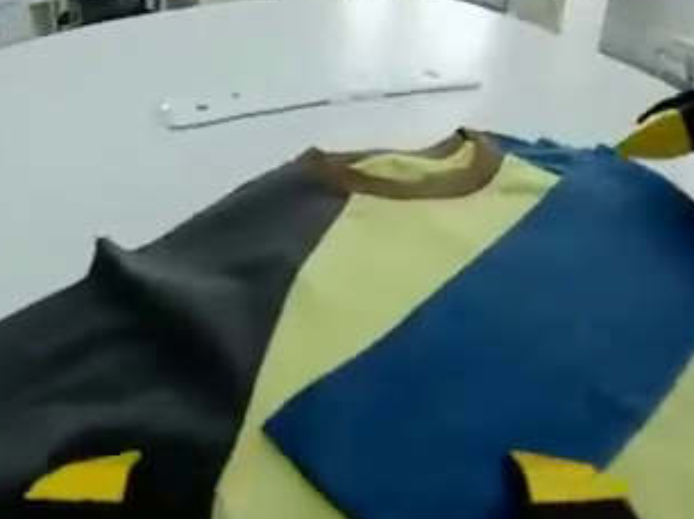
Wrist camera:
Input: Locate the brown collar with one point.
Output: (402, 164)
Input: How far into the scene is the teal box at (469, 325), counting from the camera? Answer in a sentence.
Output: I can't find the teal box in this picture.
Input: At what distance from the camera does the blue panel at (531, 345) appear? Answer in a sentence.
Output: From the viewpoint of this photo, the blue panel at (531, 345) is 7 inches away.
